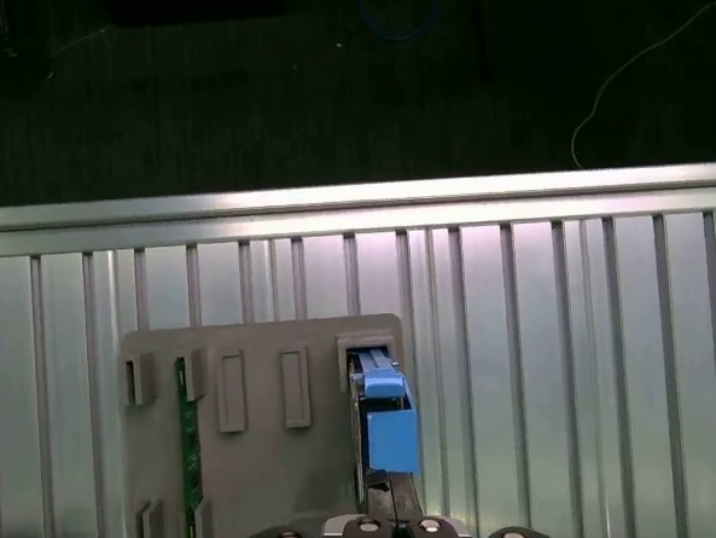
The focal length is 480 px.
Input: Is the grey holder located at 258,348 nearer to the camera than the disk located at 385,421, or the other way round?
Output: The disk
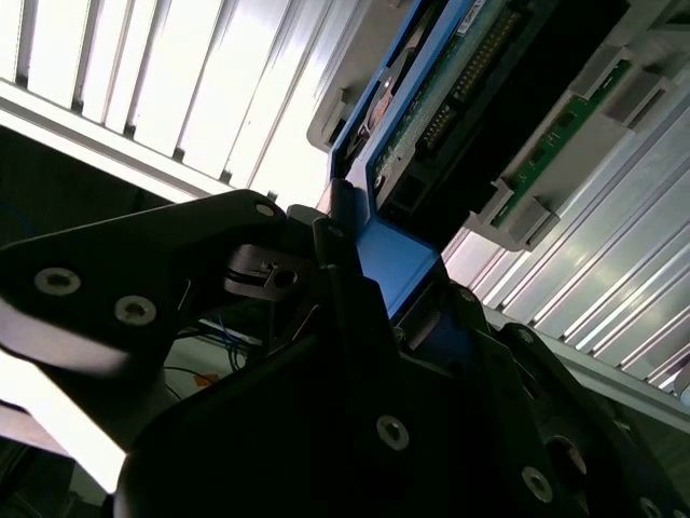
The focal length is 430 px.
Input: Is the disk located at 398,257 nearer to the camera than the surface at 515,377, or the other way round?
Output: The surface at 515,377
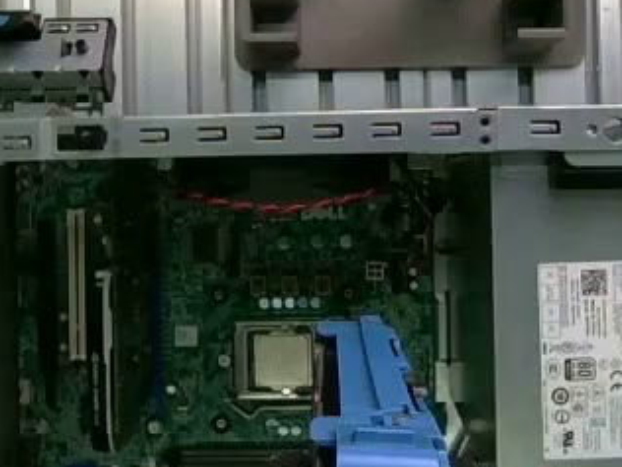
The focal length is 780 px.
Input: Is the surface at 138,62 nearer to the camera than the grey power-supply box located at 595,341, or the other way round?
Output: The grey power-supply box located at 595,341
